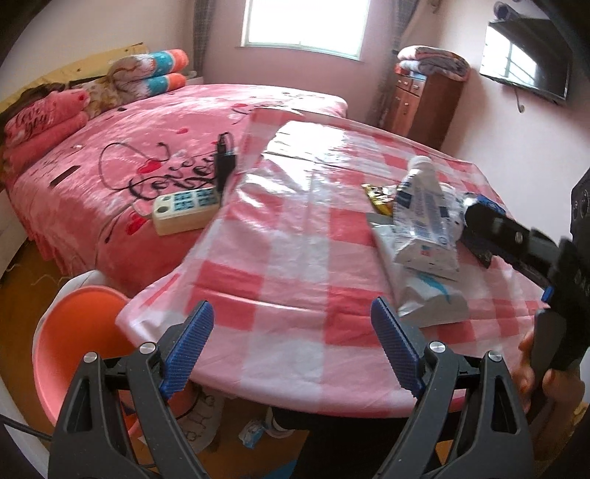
**Question:** For this image, determine the depth of the silvery white wrapper at (431,299). Report lengths in m. Reply in plain English.
**Answer:** That's 0.166 metres.

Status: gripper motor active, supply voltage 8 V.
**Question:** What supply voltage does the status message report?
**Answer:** The status message reports a supply voltage of 8 V.

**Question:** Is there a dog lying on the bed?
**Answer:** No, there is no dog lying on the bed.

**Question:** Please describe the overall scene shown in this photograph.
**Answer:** The photograph shows a bedroom in which a table with a red-and-white checked covering stands beside a bed with pink bedding. Several packages lie on the table, and black gripper parts with blue pads are visible in the foreground. A window, a wooden cabinet and a wall-mounted screen can be seen towards the back of the room.

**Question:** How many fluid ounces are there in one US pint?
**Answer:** There are 16 US fluid ounces in one US pint.

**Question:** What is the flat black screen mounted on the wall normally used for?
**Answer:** Watching television programmes or videos.

